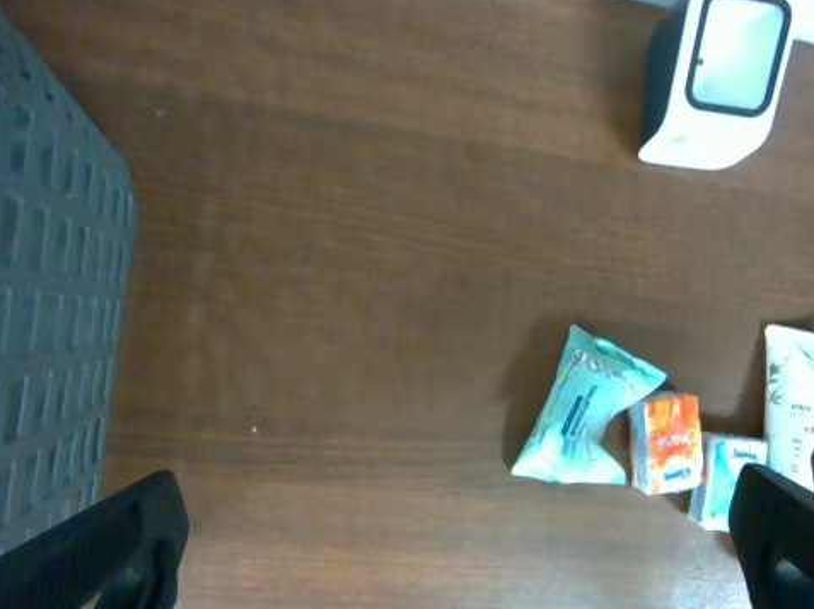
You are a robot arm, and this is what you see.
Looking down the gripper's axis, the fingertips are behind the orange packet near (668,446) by 11 in.
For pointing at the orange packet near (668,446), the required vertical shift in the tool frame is down.
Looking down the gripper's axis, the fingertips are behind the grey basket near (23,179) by 6 in.
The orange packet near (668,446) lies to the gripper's right.
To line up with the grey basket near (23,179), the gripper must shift left.
